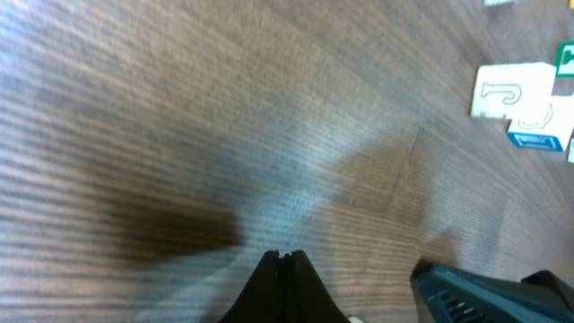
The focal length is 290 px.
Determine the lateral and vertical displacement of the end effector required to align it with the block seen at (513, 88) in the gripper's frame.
right 12.4cm, up 3.9cm

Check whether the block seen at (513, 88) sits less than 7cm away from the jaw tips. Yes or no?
no

